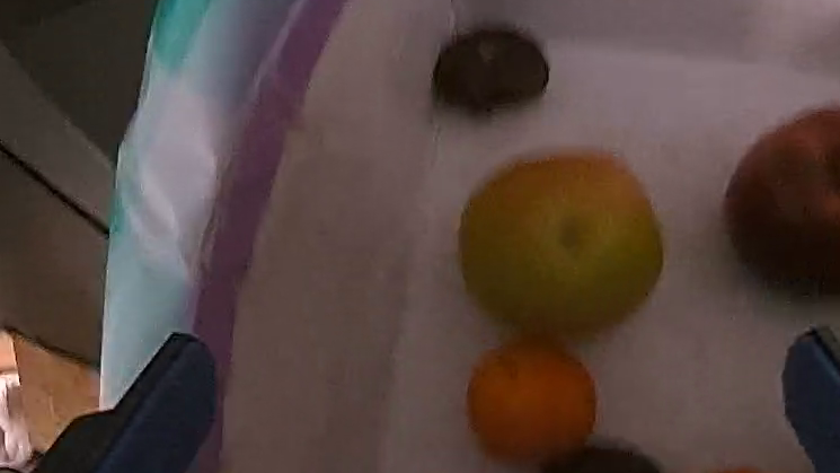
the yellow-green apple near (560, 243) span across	6.1 cm
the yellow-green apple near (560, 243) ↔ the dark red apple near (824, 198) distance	8.3 cm
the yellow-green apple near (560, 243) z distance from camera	18.9 cm
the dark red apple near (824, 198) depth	19.5 cm
